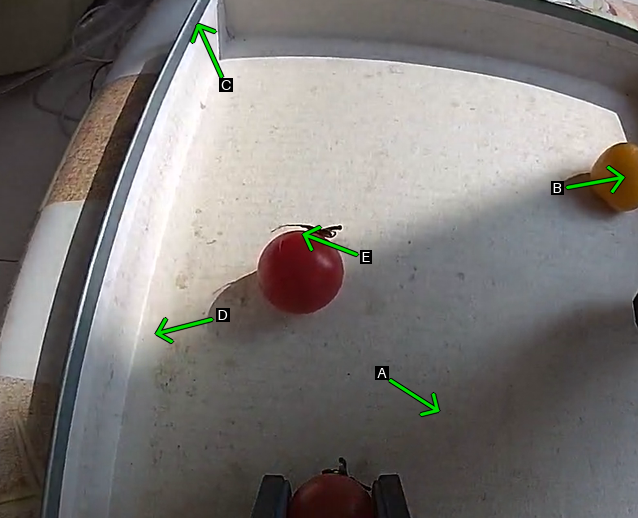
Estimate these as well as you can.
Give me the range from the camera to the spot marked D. Roughly 14 cm.
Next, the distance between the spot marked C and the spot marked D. Roughly 11 cm.
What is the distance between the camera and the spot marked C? Roughly 17 cm.
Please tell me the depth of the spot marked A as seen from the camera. Roughly 13 cm.
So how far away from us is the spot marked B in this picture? Roughly 15 cm.
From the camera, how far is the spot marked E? Roughly 14 cm.
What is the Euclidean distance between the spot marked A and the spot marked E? Roughly 6 cm.
